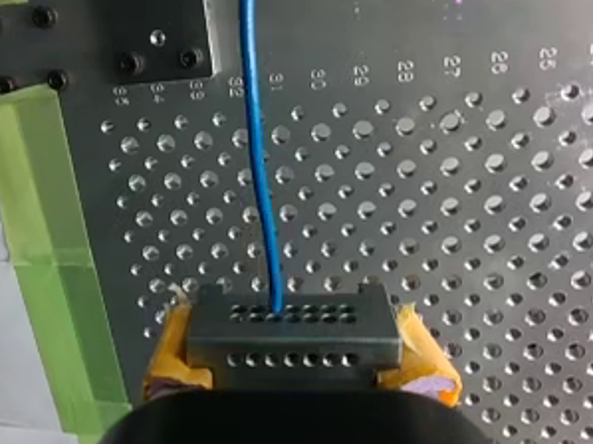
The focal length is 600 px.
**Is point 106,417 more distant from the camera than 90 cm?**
No

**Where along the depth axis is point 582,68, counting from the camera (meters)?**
About 0.263 m

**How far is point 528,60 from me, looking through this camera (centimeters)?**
About 26.5 cm

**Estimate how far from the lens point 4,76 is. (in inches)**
About 12.1 in

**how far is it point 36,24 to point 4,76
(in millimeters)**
About 33 mm

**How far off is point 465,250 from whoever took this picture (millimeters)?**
About 297 mm

